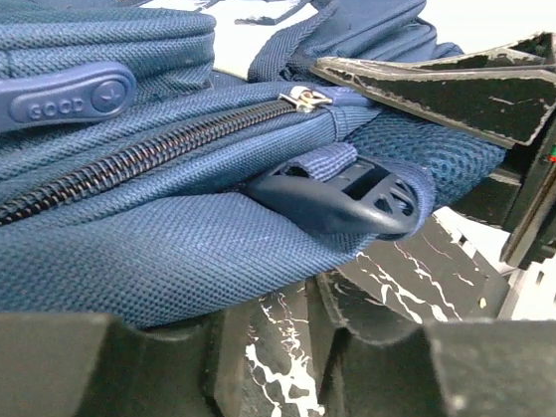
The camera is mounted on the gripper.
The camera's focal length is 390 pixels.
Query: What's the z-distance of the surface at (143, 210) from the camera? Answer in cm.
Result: 7.9 cm.
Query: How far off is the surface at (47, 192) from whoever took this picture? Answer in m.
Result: 0.077 m.
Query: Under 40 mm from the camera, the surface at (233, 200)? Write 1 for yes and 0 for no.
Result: 0
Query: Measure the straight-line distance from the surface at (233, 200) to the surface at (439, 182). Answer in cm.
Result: 6.6 cm.
